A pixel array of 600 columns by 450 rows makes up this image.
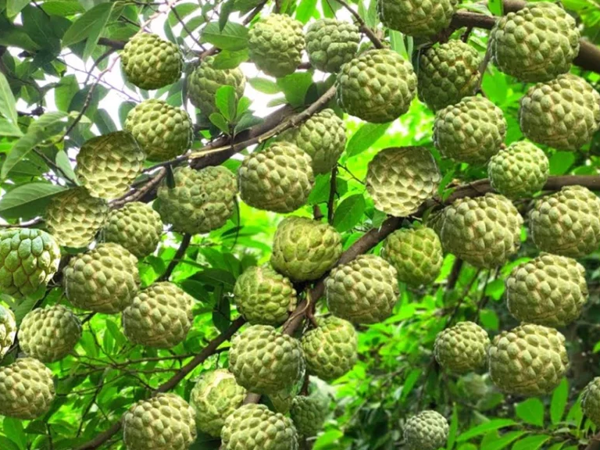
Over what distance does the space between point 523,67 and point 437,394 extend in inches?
90.7

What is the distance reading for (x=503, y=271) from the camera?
3418mm

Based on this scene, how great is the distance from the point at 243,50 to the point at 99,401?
1.18 meters

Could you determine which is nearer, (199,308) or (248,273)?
(248,273)

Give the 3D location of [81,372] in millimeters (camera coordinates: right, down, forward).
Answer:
(-545, 368, 2135)

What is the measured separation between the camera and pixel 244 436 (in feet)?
3.98

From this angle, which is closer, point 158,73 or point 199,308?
point 158,73

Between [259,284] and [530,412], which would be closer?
[259,284]

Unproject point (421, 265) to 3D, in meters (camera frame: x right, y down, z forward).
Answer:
(0.19, 0.06, 1.31)

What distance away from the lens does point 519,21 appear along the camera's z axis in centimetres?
117

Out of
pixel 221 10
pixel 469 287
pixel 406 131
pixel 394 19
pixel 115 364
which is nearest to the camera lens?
pixel 394 19

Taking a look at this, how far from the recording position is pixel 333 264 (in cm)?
131

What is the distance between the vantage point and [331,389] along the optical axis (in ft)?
13.1

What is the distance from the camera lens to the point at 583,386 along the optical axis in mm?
4214

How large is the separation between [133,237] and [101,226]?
2.5 inches

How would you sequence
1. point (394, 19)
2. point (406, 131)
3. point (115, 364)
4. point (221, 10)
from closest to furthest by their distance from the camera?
point (394, 19), point (221, 10), point (115, 364), point (406, 131)

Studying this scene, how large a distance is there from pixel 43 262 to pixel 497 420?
5.31 feet

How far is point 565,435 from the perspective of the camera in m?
2.41

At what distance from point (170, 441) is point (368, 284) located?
38cm

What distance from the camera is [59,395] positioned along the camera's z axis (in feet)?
6.78

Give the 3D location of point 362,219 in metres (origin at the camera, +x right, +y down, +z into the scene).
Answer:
(0.15, -0.01, 1.99)

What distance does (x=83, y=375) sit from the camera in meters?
2.09

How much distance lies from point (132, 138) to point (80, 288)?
0.74 ft
